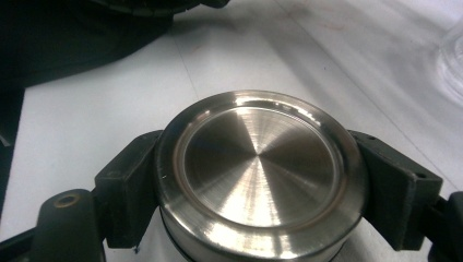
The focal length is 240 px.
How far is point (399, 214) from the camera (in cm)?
6.5
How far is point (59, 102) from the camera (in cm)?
15.0
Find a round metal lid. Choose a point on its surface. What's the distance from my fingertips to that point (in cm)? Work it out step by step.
Where the fingertips would meet: at (249, 144), depth ≈ 11.2 cm
Round metal lid: at (261, 179), depth ≈ 7.1 cm
Ahead = object depth − fingertip depth = 7.1 − 11.2 = -4.1 cm
Right of the fingertips ≈ 0.0 cm
Down from the fingertips ≈ 0.8 cm
Total distance = √(ahead² + right² + down²) = √((-4.1)² + 0.0² + 0.8²) = 4.2 cm
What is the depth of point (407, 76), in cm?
14.4
